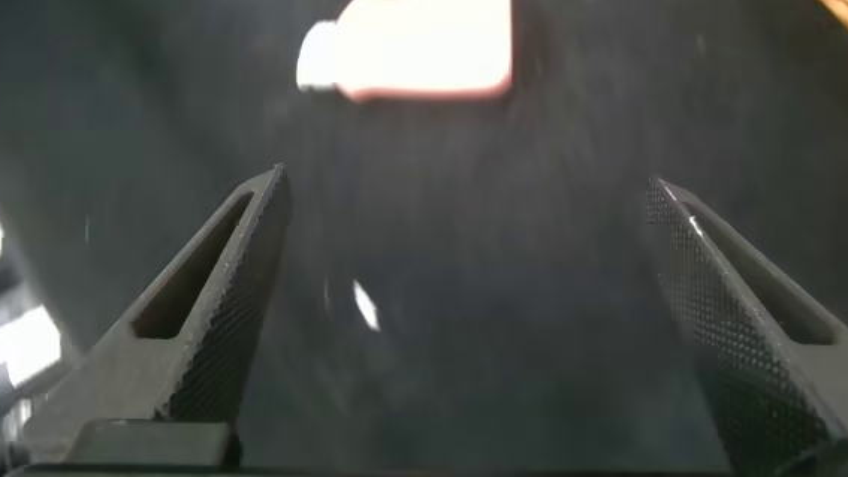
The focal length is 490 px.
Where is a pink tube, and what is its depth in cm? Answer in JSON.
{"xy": [424, 56], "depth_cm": 24.8}
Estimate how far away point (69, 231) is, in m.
0.326
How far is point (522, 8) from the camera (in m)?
0.260
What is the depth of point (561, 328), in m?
0.253
